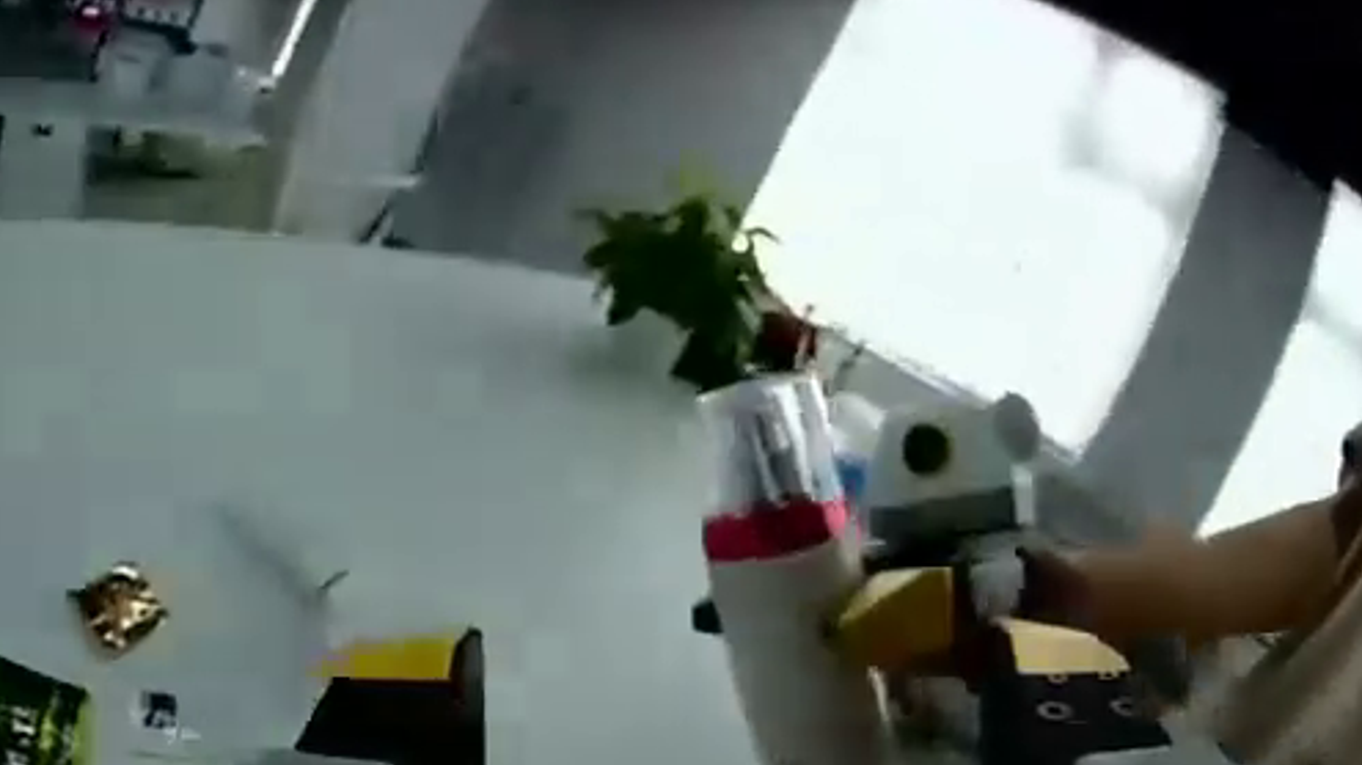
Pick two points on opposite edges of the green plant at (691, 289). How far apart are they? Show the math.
Real size: about 31.8 cm
Edges: (597, 281), (767, 297)
Size in the image = sqrt((767 - 597)^2 + (297 - 281)^2) = 171 px
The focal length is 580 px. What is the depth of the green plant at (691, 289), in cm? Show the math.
Distance from the camera = focal length * real size / size in the image = 580 * 31.8 / 171 = 107.9 cm
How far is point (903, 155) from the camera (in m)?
2.208
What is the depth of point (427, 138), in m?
3.137
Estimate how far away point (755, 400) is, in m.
0.176
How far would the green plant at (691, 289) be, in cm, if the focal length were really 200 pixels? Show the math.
Distance from the camera = focal length * real size / size in the image = 200 * 31.8 / 171 = 37.2 cm
